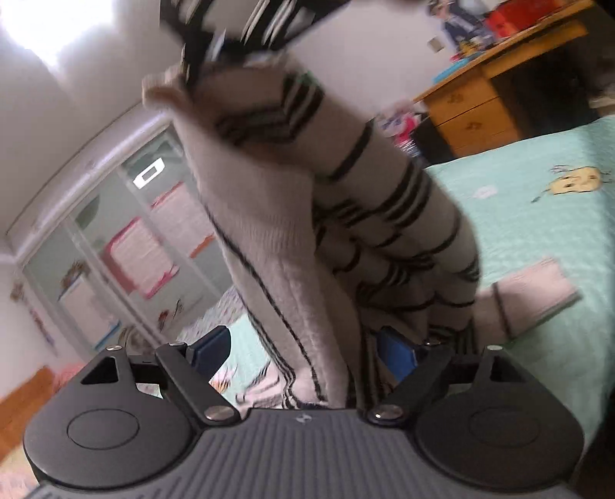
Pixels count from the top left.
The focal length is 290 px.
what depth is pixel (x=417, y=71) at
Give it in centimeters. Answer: 154.2 centimeters
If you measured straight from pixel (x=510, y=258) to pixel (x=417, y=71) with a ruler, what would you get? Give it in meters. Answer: 1.891 meters
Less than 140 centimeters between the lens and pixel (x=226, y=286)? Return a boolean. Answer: false
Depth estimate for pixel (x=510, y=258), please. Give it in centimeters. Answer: 27.9 centimeters
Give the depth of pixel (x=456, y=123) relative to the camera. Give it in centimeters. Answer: 113.6 centimeters
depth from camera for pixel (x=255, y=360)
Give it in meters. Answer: 0.574 meters
